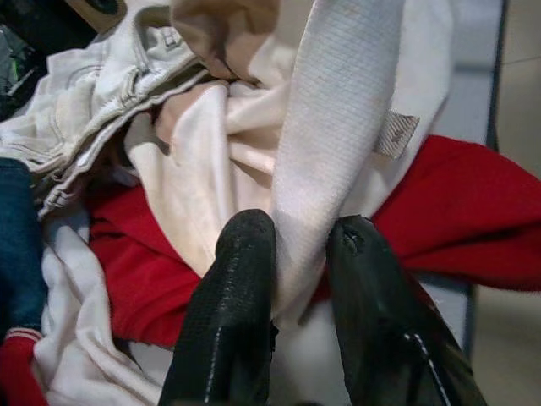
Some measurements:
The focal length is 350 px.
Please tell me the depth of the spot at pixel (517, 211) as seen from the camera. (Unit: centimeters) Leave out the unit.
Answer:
11.3
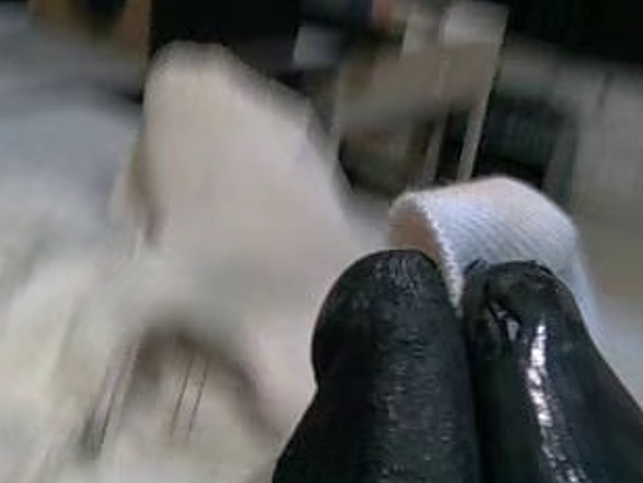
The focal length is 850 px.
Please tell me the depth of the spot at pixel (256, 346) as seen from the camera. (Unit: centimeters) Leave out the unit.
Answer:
33.7
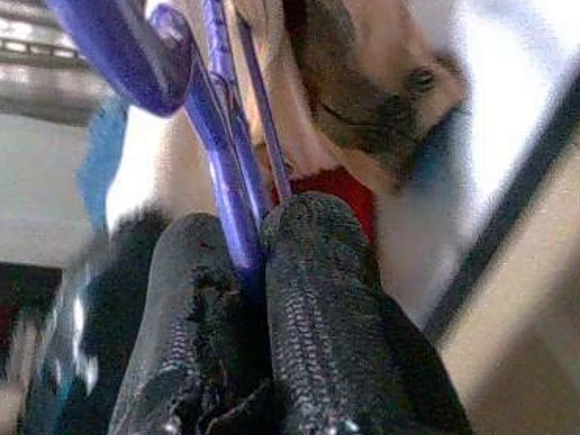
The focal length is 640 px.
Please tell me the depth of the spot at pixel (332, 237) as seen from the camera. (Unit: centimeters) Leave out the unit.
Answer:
7.6
